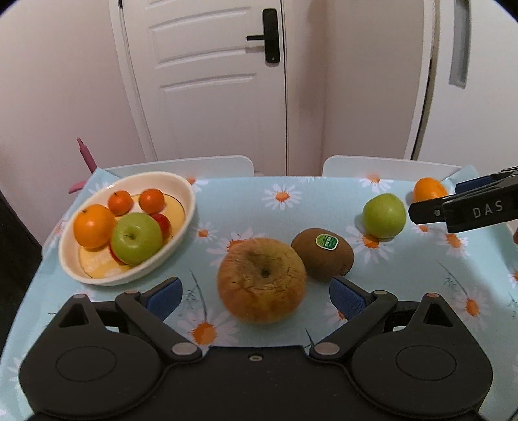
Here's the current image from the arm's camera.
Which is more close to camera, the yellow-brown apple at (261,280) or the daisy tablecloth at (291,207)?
The yellow-brown apple is closer.

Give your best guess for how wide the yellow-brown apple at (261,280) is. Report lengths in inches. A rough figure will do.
It measures about 3 inches.

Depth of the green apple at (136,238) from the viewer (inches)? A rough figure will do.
Around 8 inches.

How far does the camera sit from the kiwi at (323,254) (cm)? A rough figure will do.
About 21 centimeters from the camera.

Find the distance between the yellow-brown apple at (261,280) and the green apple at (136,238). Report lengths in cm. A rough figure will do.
I'd say 13 centimeters.

